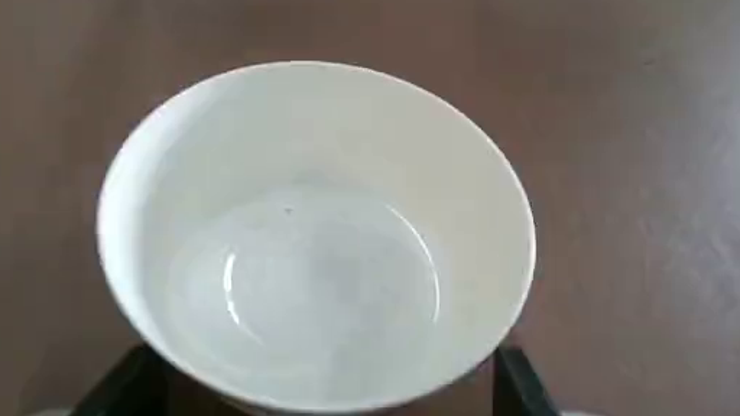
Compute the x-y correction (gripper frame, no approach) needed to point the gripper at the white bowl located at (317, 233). left by 0.3 inches and up by 0.9 inches
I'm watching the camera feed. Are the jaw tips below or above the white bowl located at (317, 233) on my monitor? below
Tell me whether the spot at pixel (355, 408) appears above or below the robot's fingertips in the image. below
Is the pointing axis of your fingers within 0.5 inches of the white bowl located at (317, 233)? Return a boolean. false
